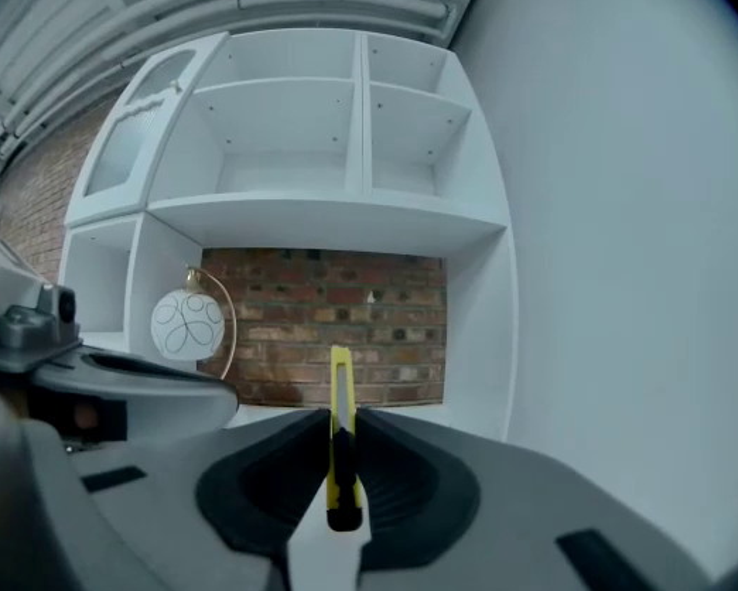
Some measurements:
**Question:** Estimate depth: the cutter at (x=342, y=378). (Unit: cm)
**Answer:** 12.4 cm

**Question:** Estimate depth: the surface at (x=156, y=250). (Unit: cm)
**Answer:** 29.5 cm

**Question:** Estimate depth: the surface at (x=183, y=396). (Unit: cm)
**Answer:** 7.0 cm

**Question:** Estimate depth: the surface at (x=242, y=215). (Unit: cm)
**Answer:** 33.7 cm

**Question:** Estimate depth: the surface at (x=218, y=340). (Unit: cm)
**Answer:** 31.3 cm

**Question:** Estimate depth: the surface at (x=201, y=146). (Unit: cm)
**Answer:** 38.2 cm

